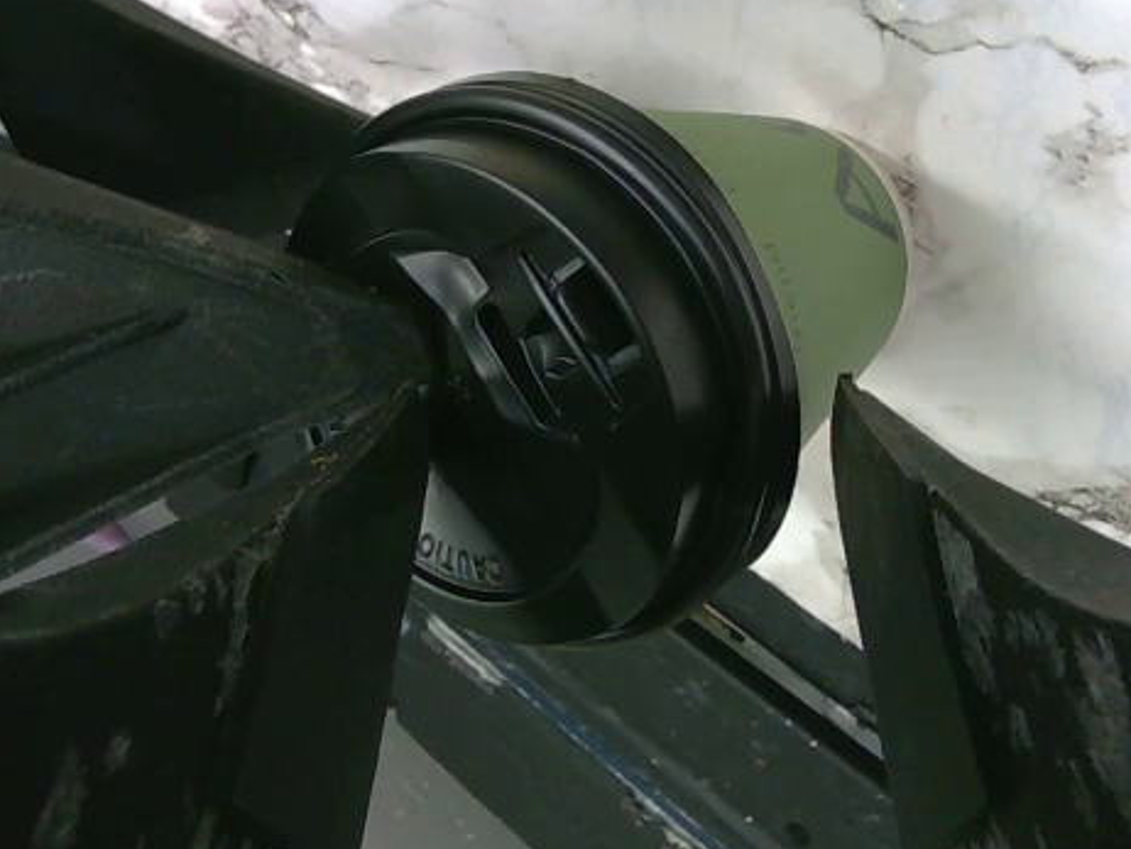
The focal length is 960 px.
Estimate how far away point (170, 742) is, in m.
0.071
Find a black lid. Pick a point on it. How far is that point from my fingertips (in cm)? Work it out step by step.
Where the fingertips would meet: pixel (630, 418), depth ≈ 14.9 cm
Black lid: pixel (618, 409), depth ≈ 12.8 cm
Ahead = object depth - fingertip depth = 12.8 - 14.9 = -2.1 cm
Right of the fingertips ≈ -0.1 cm
Down from the fingertips ≈ -0.4 cm
Straight-line distance = √(ahead² + right² + down²) = √((-2.1)² + (-0.1)² + (-0.4)²) = 2.1 cm
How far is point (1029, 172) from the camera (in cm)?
20.6
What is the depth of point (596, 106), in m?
0.138
